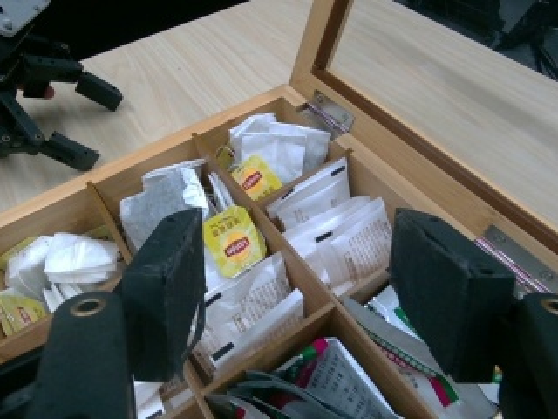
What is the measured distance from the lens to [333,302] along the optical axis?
0.170 m

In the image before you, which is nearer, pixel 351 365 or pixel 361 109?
pixel 351 365

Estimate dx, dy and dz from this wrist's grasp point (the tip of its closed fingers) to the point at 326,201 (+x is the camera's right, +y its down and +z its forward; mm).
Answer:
(24, -11, 113)

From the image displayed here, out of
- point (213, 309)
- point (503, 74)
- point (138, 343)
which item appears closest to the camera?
point (138, 343)

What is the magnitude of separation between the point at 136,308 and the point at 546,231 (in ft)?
0.589

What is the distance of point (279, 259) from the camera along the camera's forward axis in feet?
0.649

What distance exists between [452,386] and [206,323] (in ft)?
0.351

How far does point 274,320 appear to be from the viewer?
0.168m

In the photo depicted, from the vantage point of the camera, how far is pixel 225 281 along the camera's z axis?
0.631 ft

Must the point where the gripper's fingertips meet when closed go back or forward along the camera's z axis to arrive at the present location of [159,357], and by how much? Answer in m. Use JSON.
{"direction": "back", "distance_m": 0.042}

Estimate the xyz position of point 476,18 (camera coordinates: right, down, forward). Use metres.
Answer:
(0.856, -0.828, 1.662)

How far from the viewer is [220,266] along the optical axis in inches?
7.63

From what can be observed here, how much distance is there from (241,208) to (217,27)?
1.180 ft

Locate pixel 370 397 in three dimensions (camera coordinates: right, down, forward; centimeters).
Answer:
(3.5, 7.3, 14.8)

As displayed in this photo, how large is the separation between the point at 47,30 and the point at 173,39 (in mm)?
182

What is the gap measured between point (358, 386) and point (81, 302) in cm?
12.1

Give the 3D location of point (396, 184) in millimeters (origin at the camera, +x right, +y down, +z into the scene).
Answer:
(65, -14, 213)

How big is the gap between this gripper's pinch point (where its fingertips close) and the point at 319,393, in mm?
85

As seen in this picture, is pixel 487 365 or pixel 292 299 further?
pixel 292 299

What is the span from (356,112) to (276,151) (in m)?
0.054

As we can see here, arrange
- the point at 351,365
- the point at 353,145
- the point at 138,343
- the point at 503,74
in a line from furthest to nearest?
the point at 503,74
the point at 353,145
the point at 351,365
the point at 138,343

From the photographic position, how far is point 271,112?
0.866ft

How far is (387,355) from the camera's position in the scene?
0.544ft

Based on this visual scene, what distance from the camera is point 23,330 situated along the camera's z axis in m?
0.165

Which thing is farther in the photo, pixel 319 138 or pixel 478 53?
pixel 478 53

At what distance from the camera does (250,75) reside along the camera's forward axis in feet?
1.340

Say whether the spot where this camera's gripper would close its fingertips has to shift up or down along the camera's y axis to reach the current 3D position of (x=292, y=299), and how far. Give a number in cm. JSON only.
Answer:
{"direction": "down", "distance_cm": 3.4}
